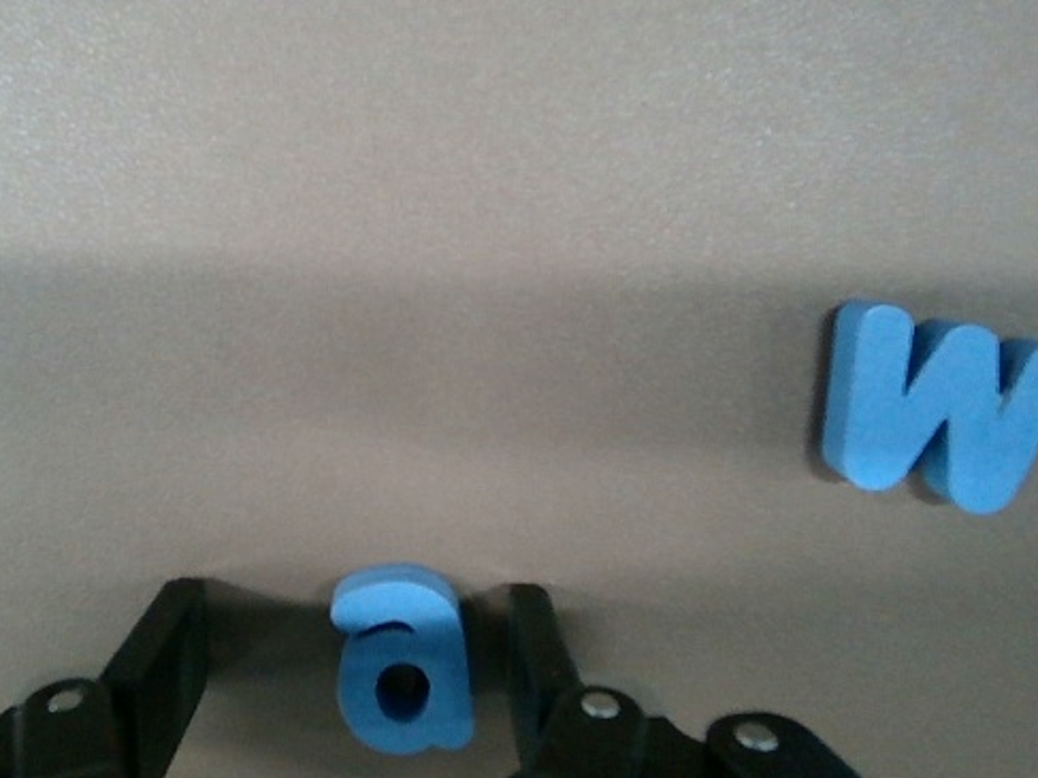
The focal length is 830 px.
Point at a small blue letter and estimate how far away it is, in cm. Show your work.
Position in the image: (960, 401)
Endpoints: (927, 481), (963, 325)
Span in the image = √((963 − 927)² + (481 − 325)²) = 160 px
Actual span ≈ 2.9 cm
Depth = focal length × actual span ÷ span in the image = 830 × 2.9 ÷ 160 = 15.0 cm
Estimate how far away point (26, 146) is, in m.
0.142
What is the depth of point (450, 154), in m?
0.142
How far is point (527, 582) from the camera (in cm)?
15.2
